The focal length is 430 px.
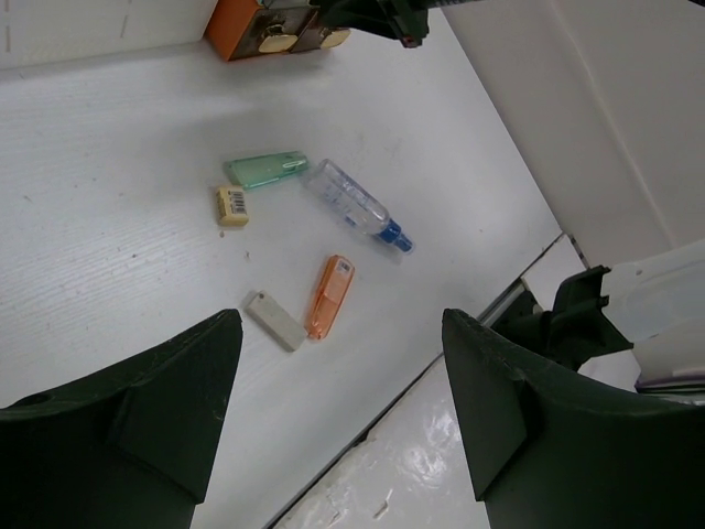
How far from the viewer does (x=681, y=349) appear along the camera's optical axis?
0.69 metres

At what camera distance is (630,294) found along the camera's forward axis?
396 mm

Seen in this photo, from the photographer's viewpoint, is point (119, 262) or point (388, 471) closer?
point (119, 262)

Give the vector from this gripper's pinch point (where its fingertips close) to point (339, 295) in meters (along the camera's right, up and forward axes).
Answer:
(-0.009, -0.007, 0.246)

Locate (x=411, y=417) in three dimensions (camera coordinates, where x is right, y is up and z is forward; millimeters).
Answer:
(54, -141, 415)

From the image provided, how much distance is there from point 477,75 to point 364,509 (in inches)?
27.18

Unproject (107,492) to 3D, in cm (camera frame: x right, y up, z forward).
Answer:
(-4.1, -3.7, 7.1)

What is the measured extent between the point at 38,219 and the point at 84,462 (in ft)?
0.92

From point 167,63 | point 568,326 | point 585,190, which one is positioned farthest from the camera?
point 585,190

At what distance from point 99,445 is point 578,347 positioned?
46.4 cm

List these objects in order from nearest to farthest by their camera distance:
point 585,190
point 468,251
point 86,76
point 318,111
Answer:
point 86,76 → point 318,111 → point 468,251 → point 585,190

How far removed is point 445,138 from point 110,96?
424 mm

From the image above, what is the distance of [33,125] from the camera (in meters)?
0.30

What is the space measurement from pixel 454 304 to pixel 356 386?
6.98 inches

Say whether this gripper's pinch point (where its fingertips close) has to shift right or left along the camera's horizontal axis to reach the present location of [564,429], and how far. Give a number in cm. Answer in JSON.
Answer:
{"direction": "right", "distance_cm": 3.6}

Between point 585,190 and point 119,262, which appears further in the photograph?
point 585,190

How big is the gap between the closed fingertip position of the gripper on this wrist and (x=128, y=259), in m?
0.22

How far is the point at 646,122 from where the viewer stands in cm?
62.2

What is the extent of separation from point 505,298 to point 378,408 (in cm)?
26.9

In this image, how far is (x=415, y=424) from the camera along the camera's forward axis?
416 mm

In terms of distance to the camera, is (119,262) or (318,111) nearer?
(119,262)

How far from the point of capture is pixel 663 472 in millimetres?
47

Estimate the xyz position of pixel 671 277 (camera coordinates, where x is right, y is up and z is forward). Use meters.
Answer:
(0.275, -0.006, 0.372)

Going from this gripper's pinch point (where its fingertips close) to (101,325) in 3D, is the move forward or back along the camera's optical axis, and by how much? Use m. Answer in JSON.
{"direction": "forward", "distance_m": 0.135}

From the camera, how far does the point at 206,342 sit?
115mm

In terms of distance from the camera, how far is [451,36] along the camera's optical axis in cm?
72.0

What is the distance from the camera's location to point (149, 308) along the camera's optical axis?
0.31 meters
